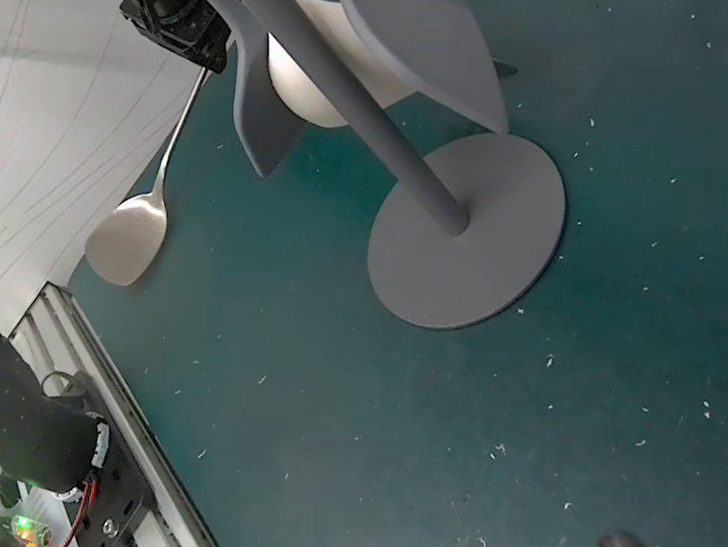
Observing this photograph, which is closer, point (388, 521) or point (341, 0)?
point (341, 0)

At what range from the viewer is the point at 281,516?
38.3 centimetres

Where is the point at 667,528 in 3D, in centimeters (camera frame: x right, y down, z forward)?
(12.6, 10.0, 27.8)

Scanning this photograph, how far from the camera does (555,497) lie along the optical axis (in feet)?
1.001

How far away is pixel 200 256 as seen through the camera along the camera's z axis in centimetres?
56.8

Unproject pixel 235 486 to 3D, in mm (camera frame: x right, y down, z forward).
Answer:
(-91, 136, 413)

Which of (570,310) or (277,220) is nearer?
(570,310)

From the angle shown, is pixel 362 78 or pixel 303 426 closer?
pixel 362 78

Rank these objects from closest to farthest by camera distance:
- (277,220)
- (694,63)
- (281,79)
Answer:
(281,79) < (694,63) < (277,220)

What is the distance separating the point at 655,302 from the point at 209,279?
36.1 centimetres

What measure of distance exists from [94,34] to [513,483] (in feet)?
2.128

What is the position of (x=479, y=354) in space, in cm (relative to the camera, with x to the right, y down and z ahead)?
(6.5, 4.3, 36.0)

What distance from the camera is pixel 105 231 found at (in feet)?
2.258

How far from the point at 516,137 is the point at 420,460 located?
20.7cm

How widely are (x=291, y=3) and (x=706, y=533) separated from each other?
27.8 centimetres

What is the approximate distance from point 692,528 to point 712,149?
183mm

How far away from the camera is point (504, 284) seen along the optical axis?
1.210 ft

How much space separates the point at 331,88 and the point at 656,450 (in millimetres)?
220

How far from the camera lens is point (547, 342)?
1.122 feet

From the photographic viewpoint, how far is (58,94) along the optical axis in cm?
66.9

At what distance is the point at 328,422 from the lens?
1.297ft

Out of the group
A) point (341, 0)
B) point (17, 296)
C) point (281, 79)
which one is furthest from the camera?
point (17, 296)

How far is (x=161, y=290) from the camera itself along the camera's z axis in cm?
57.5
